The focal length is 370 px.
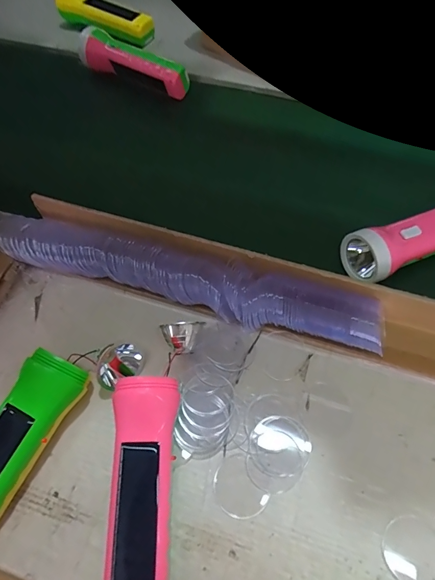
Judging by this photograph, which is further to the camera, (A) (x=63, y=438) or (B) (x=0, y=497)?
(A) (x=63, y=438)

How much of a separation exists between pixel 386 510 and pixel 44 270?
364 mm

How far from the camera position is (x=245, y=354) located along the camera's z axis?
1.087 feet

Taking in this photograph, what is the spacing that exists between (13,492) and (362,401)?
279 mm

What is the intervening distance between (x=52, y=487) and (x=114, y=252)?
0.196 meters

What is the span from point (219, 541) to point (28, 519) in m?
0.145

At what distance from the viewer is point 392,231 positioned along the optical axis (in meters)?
0.358

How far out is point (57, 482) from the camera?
0.289 metres

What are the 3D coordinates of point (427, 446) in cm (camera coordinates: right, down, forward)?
(16.8, 12.5, 29.6)

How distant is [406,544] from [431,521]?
2.5 centimetres

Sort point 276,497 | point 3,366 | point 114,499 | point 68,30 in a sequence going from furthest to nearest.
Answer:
point 68,30, point 3,366, point 276,497, point 114,499

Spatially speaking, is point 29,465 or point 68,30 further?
point 68,30

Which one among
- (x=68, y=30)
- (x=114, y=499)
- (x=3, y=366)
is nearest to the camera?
(x=114, y=499)

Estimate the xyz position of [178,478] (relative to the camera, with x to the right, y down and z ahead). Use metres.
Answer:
(-0.030, 0.147, 0.288)

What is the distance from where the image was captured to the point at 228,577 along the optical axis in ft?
0.856

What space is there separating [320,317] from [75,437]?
22.5cm

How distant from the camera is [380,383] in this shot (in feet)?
1.039

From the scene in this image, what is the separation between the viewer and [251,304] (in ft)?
1.003

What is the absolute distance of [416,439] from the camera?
29.8cm

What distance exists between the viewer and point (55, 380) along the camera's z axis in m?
0.284

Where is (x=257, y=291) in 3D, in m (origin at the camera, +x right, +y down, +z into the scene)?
(0.034, 0.001, 0.310)

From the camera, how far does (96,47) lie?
1.769 ft

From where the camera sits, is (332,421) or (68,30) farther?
(68,30)
